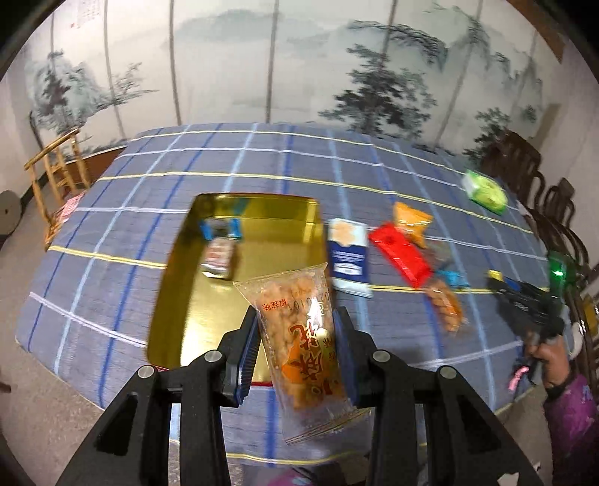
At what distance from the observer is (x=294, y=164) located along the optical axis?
0.45 m

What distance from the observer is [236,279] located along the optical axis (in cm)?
28.2

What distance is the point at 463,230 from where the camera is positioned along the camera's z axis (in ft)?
1.30

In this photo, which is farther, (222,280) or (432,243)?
(432,243)

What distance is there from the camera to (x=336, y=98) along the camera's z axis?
2.998 feet

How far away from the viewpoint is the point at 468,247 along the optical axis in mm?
367

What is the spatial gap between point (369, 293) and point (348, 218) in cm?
14.2

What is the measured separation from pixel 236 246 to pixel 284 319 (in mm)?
219

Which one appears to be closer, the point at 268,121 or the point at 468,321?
the point at 468,321

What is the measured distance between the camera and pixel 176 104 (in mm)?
906

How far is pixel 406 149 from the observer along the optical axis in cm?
59.3

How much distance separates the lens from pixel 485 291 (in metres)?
0.31

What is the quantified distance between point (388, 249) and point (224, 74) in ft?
3.57

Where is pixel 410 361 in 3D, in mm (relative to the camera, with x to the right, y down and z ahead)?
(137, 130, 235)

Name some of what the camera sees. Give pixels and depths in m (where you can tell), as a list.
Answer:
- light chair [60, 167]
- red packet [400, 254]: 0.318 m
- gold tin [215, 308]: 0.255 m
- orange bag [410, 222]: 0.338 m
- blue-white cracker pack [347, 254]: 0.303 m

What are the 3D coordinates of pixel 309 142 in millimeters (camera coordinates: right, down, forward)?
(29, -280, 528)

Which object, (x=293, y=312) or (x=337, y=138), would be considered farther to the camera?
(x=337, y=138)

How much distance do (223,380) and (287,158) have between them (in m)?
0.47
